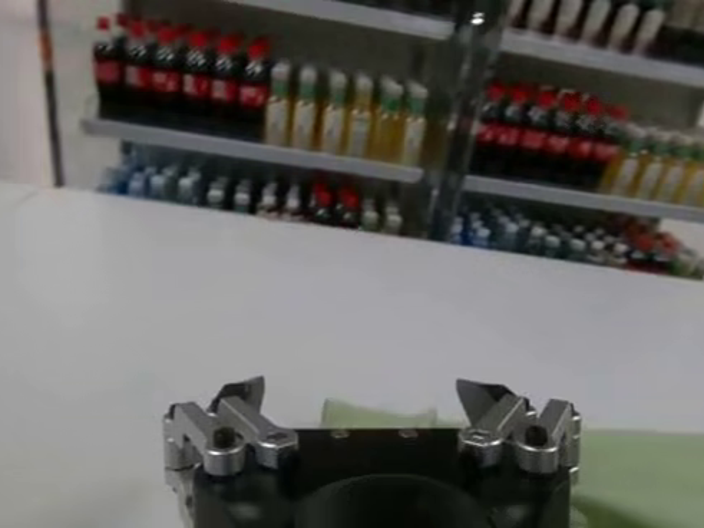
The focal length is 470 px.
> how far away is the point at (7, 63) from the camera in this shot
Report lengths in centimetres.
The point at (7, 63) sits about 163.4cm away.
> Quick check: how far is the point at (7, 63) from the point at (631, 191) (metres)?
Roughly 2.100m in a straight line.
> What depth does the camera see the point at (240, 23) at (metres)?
The camera is 1.362m from the point at (240, 23).
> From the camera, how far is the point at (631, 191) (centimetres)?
Roughly 137.7cm from the viewpoint.
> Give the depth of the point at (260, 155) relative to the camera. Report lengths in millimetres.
That's 1213mm.
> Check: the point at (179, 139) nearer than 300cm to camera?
yes
